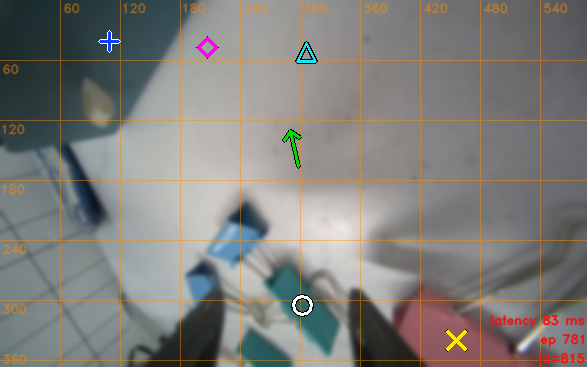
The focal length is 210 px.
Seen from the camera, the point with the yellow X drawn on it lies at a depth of 8 cm.
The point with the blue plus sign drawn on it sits 10 cm from the camera.
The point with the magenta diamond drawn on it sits 11 cm from the camera.
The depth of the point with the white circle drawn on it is 13 cm.
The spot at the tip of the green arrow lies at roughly 10 cm from the camera.
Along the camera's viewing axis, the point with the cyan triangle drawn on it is 8 cm out.
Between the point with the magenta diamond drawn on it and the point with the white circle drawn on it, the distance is 15 cm.
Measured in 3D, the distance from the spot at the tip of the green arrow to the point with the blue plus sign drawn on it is 10 cm.
